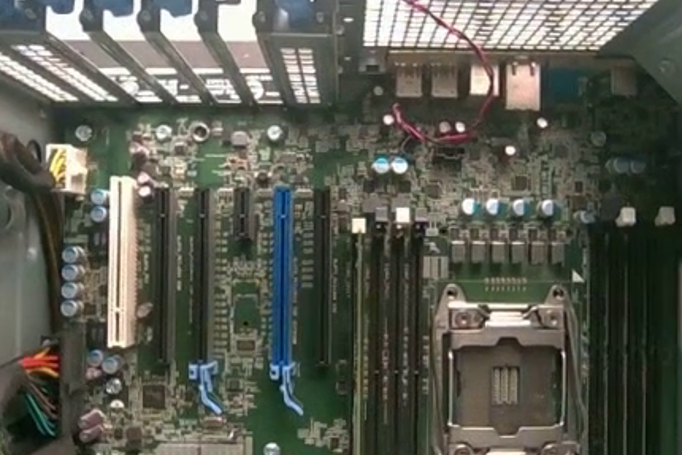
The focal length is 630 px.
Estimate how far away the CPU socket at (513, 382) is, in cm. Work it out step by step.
True size ≈ 7.4 cm
Edges: (436, 381), (575, 383)
Apparent size = √((575 - 436)² + (383 - 381)²) = 139 px
Depth = focal length · true size / apparent size = 630 · 7.4 / 139 = 33.5 cm
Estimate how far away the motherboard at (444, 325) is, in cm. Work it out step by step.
True size ≈ 31.2 cm
Edges: (84, 325), (676, 325)
Apparent size = 676 - 84 = 592 px
Depth = focal length · true size / apparent size = 630 · 31.2 / 592 = 33.2 cm
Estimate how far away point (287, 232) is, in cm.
32.1
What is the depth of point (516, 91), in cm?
30.3
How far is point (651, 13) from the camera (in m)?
0.249
